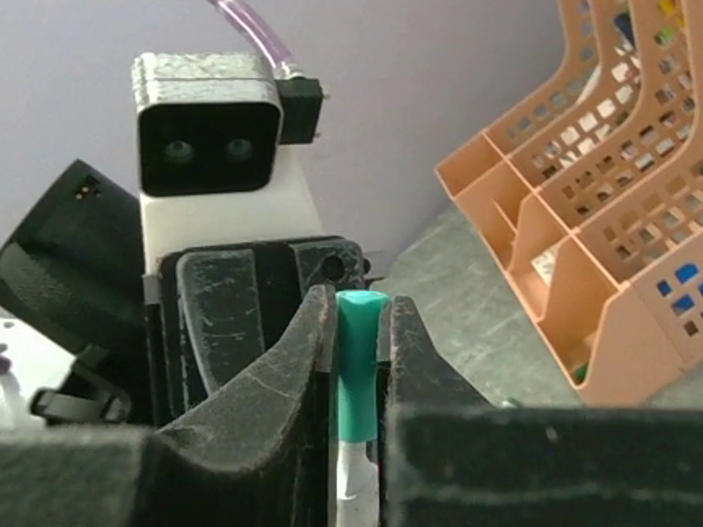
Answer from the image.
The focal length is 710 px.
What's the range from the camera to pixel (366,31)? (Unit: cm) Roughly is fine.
78cm

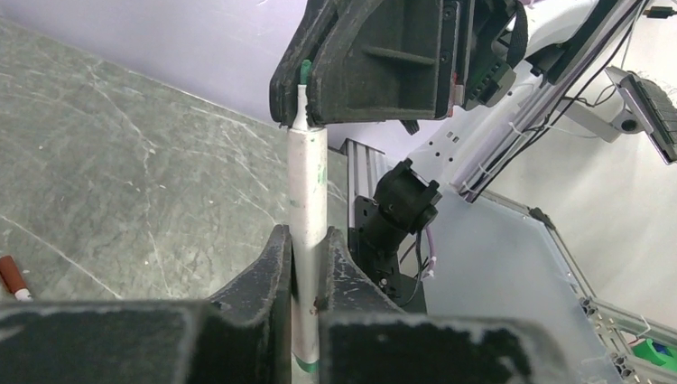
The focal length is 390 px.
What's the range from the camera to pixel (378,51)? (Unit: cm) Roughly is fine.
14cm

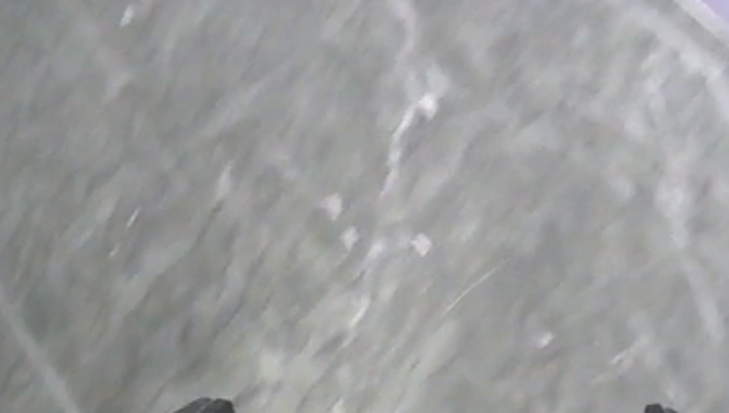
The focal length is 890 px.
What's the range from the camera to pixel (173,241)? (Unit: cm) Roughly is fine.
35cm

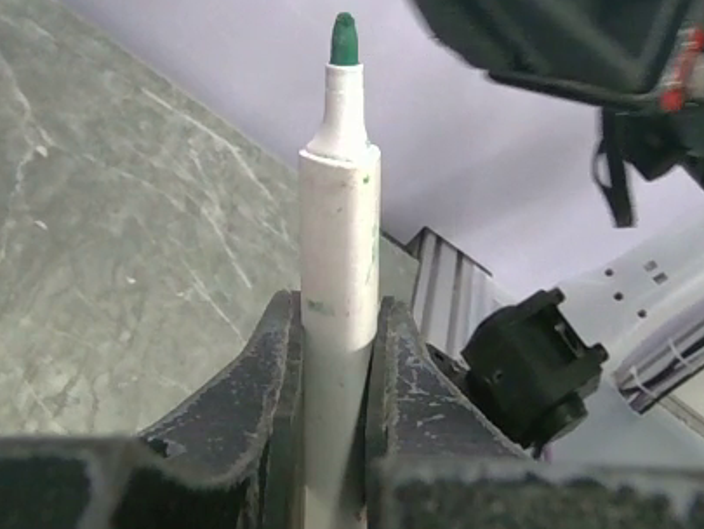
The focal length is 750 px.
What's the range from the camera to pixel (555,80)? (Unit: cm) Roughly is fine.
17cm

